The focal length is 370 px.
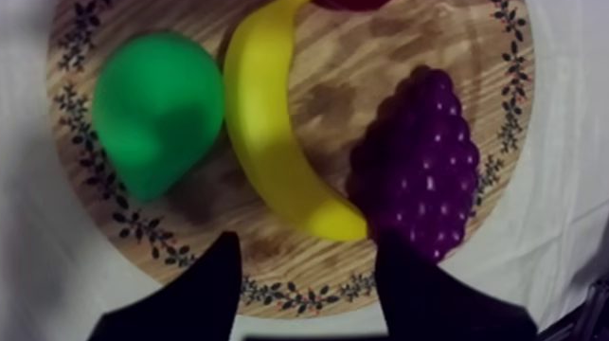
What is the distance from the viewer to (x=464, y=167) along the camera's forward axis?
19.6cm

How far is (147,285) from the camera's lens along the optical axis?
23.6 centimetres

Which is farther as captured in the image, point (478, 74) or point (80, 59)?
point (478, 74)

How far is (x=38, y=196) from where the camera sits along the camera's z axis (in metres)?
0.200

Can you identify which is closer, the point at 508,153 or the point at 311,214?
the point at 311,214

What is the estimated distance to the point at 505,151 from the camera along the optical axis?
247 millimetres

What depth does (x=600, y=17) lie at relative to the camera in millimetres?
249

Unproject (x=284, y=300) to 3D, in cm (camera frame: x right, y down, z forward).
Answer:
(-1.4, 9.1, 24.6)

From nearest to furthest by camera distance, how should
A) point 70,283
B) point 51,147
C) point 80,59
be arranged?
point 80,59
point 51,147
point 70,283

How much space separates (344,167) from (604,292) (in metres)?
0.426

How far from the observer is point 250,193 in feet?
0.743

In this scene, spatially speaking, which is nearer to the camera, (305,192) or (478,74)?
(305,192)

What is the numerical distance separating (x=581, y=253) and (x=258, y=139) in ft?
1.321

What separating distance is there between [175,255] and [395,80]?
0.179 m

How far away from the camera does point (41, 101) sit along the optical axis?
183 mm

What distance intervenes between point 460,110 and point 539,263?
0.233m

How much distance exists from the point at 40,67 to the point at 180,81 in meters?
0.124

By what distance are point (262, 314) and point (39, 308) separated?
0.187 metres

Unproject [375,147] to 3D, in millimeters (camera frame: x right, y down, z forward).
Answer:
(42, -14, 215)

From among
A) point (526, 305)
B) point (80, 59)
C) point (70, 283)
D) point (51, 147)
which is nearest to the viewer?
point (80, 59)

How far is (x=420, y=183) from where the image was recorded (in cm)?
19.3

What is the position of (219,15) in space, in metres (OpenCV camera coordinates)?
(-0.048, -0.087, 0.189)

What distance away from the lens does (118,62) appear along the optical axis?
13.6cm
